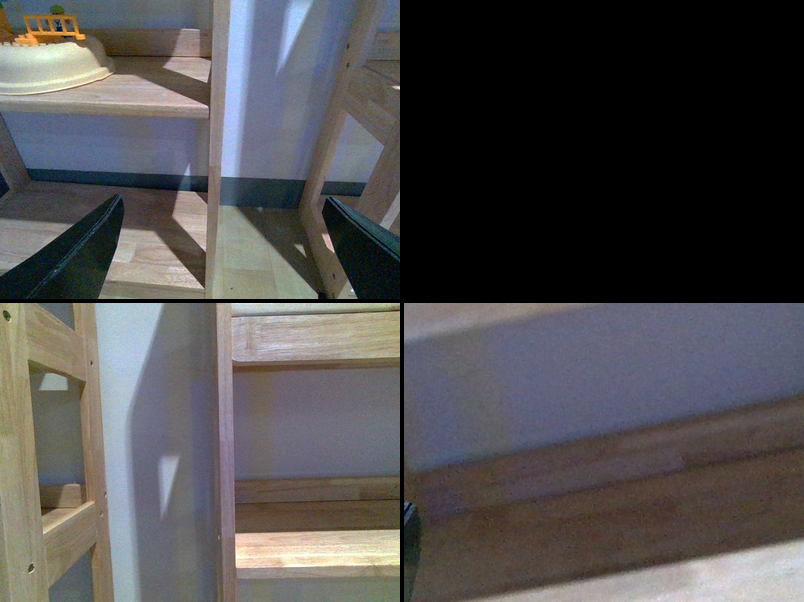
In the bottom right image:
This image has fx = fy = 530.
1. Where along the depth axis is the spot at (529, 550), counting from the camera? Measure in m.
It's about 0.530 m away.
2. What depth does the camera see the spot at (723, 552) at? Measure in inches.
The depth is 18.6 in.
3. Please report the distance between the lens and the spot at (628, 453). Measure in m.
Roughly 0.605 m.
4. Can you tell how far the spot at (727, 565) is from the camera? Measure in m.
I'd say 0.456 m.
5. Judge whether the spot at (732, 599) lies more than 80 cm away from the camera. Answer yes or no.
no
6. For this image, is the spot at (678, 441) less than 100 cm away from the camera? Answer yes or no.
yes
